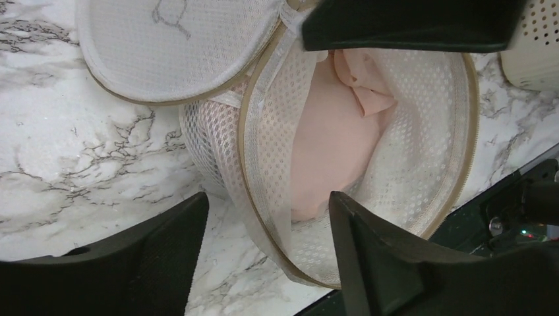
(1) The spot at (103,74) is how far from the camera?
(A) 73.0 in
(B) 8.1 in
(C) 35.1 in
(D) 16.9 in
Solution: (B)
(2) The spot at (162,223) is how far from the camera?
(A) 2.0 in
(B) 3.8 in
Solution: (B)
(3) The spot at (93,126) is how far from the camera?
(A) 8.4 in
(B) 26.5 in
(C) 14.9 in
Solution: (A)
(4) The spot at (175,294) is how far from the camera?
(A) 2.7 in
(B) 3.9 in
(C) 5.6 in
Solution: (B)
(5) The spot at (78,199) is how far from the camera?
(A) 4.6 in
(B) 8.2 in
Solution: (B)
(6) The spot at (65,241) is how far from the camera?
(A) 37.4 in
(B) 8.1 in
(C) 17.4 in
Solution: (B)
